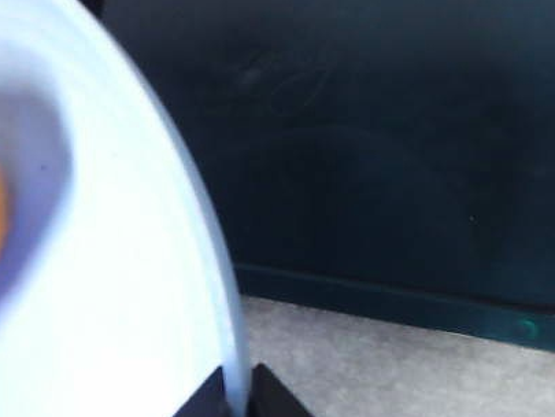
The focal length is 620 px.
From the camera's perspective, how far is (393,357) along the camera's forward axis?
0.661 feet

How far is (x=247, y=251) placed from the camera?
0.738 ft

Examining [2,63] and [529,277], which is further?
[529,277]

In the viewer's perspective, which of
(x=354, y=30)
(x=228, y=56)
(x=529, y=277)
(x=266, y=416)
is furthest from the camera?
(x=228, y=56)

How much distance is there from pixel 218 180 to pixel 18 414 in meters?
0.110

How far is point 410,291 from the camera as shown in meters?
0.197

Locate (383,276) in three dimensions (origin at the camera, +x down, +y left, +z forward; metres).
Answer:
(0.022, -0.034, 0.202)

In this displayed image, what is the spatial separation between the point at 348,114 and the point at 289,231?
0.045 metres

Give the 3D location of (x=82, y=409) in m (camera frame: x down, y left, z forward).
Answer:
(0.050, 0.048, 0.148)

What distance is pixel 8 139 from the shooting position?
15.2cm

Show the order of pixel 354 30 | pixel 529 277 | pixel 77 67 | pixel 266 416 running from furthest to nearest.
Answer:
pixel 354 30 → pixel 529 277 → pixel 77 67 → pixel 266 416

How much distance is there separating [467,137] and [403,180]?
0.075 feet

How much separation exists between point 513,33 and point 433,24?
2.4 cm

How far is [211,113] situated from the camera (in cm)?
23.8

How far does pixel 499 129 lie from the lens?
0.191 metres

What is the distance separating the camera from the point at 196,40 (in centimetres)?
24.4

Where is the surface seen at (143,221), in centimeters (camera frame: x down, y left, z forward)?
(0.3, 3.0, 13.5)

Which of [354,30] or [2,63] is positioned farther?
[354,30]

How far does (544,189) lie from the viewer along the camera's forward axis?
0.184 m

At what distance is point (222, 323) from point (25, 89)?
0.082 metres

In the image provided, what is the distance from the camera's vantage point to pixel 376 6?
212 millimetres

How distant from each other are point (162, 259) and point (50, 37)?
0.054m

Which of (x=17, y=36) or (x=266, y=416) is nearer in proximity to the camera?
(x=266, y=416)
